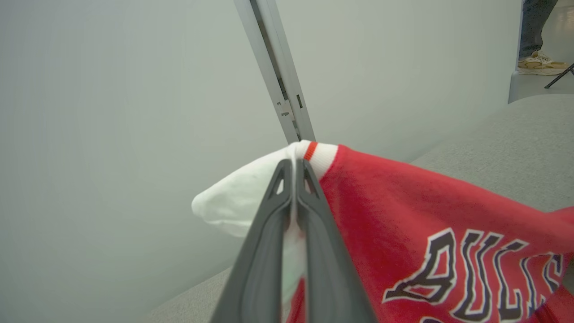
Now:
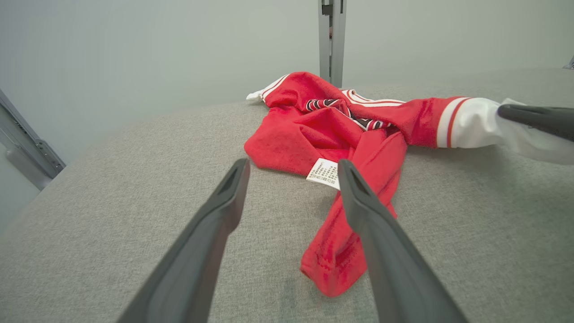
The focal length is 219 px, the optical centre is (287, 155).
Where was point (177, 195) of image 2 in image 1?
out of view
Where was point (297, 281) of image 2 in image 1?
out of view
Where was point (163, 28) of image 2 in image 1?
[106, 184]
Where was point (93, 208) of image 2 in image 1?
out of view
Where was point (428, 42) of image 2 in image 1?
[400, 104]
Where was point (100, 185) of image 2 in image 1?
out of view
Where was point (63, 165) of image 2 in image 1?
out of view
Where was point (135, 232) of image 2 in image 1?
out of view
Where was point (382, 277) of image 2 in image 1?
on the gripper
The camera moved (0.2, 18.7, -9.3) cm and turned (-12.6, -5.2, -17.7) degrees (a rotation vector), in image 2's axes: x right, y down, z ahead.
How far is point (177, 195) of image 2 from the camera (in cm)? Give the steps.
Match in image 1: out of view, so can't triangulate
Estimated depth ≈ 23.2 cm
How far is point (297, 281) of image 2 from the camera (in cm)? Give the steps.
Match in image 1: out of view, so can't triangulate
Estimated depth ≈ 16.0 cm
